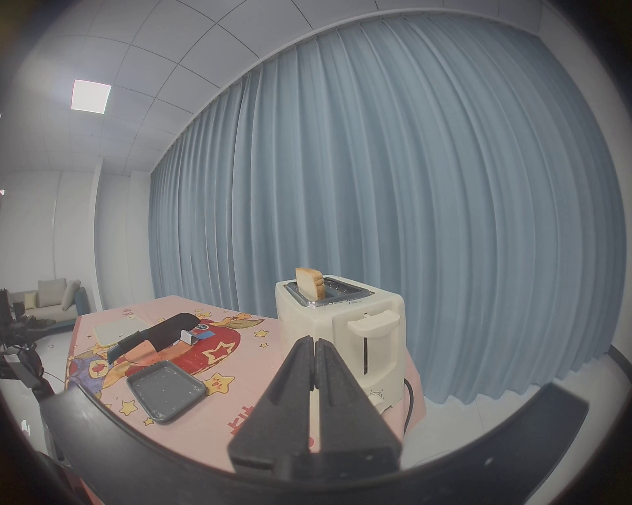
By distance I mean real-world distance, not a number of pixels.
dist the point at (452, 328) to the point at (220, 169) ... 201.8 cm
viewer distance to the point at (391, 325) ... 13.6 cm
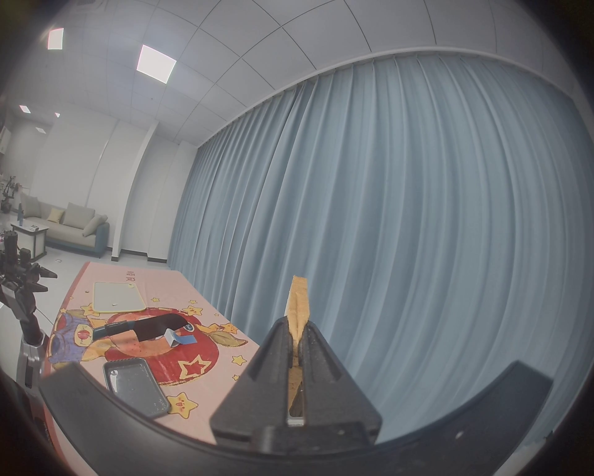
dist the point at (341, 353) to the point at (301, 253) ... 60.6 cm
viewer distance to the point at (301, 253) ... 98.1 cm
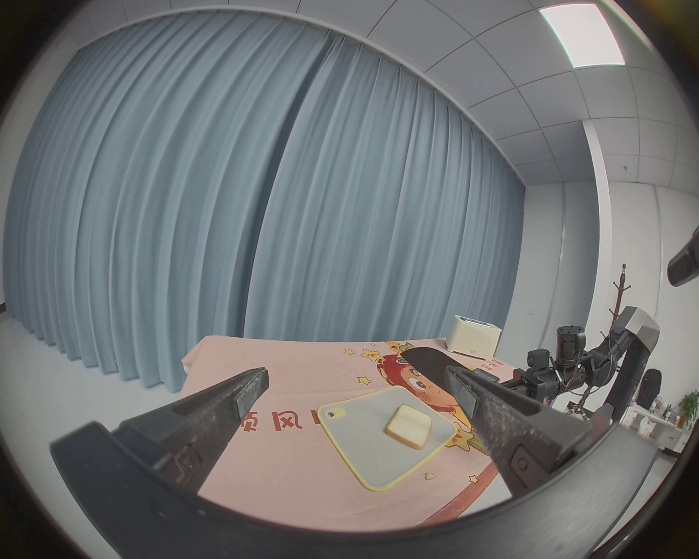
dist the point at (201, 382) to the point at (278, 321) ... 74.4 cm
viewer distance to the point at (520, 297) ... 214.2 cm
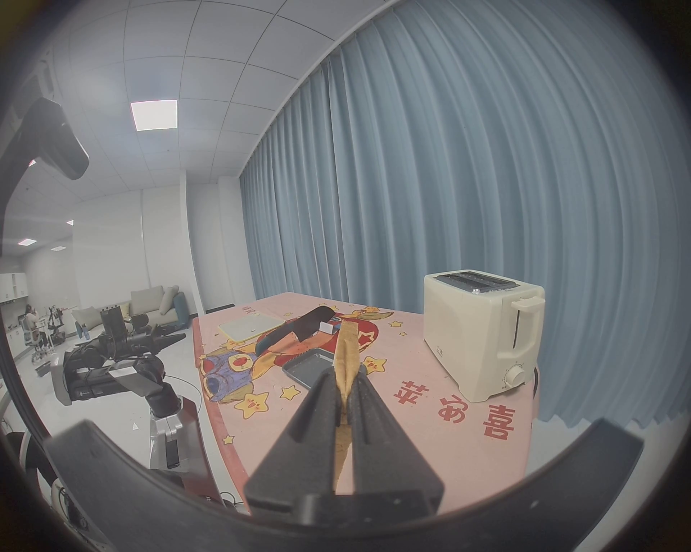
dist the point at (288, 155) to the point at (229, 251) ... 260.2 cm
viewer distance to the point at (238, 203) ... 355.3 cm
